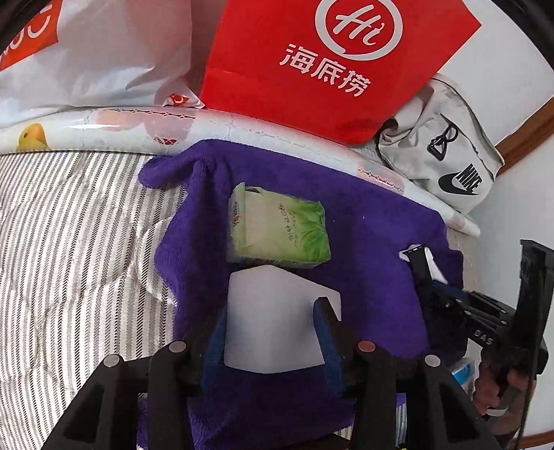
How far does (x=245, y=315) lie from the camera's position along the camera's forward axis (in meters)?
0.108

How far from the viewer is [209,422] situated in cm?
8.0

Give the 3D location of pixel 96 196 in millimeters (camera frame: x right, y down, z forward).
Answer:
(-143, -26, 140)

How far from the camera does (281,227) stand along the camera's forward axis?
15.6cm

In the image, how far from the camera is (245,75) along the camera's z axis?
0.637 feet

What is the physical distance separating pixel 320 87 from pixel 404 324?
26.7 cm

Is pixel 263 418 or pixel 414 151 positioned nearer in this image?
pixel 263 418

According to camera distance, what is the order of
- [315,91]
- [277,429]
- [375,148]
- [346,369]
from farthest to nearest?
[375,148]
[315,91]
[277,429]
[346,369]

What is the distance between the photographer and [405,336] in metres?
0.197

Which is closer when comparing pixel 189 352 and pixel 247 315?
pixel 189 352

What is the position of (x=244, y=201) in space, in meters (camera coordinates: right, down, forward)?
(-0.021, -0.016, 0.153)

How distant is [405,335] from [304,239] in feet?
0.539

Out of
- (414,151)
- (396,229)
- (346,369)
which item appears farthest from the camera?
(414,151)

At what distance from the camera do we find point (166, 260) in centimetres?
12.3

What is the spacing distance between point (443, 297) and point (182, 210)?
0.898 ft

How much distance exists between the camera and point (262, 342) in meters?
0.106

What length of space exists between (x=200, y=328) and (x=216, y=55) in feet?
0.742

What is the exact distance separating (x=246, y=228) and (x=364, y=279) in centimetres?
13.0

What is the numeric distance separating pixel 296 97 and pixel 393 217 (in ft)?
0.575

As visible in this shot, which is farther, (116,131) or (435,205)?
(435,205)

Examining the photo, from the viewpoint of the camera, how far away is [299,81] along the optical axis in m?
0.202

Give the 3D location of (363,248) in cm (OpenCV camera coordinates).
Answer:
(8.9, 2.3, 22.4)

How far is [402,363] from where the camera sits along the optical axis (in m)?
0.066
